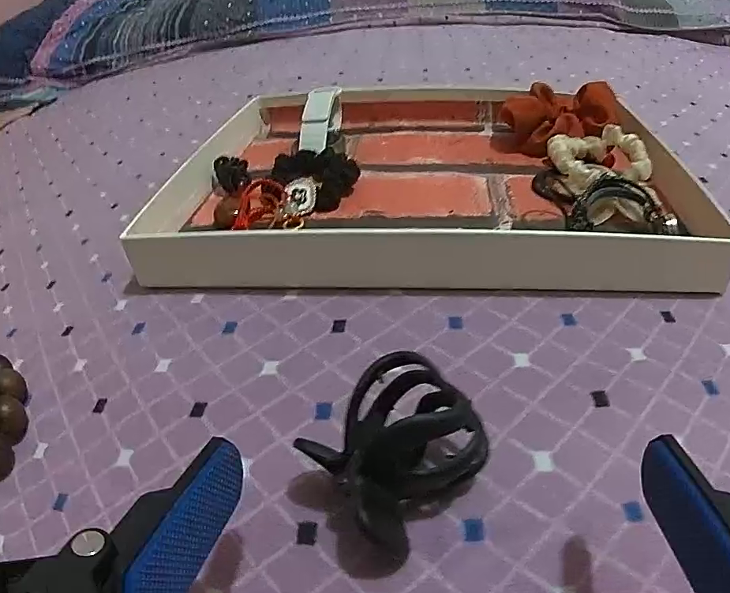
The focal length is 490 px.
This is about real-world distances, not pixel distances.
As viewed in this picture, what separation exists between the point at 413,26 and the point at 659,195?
0.79 meters

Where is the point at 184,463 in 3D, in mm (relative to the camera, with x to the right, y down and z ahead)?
(-70, 62, 168)

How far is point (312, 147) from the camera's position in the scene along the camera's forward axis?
0.35 m

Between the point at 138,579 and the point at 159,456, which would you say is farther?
the point at 159,456

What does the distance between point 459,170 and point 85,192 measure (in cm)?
34.4

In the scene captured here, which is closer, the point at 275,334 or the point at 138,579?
the point at 138,579

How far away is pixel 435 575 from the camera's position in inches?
4.95

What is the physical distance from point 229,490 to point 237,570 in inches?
1.82

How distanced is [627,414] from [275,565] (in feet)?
0.45

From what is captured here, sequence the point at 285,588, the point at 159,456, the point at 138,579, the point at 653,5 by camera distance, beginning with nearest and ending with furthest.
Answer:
1. the point at 138,579
2. the point at 285,588
3. the point at 159,456
4. the point at 653,5

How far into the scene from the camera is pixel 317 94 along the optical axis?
1.241 ft

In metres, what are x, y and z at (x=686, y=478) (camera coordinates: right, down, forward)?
(0.065, 0.038, 0.079)

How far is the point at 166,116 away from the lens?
0.56m

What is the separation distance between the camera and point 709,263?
0.20 meters

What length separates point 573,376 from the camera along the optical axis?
0.18 m

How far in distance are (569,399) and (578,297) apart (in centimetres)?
6.9

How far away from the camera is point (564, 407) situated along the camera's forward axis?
0.558 ft

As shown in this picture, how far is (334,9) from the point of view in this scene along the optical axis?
91.1 centimetres

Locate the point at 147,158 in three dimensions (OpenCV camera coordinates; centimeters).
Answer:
(-22.3, -13.7, 44.5)

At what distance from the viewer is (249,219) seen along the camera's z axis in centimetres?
29.4

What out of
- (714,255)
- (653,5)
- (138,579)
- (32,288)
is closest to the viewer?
(138,579)

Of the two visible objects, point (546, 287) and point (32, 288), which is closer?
point (546, 287)

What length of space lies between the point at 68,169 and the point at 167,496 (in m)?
0.53
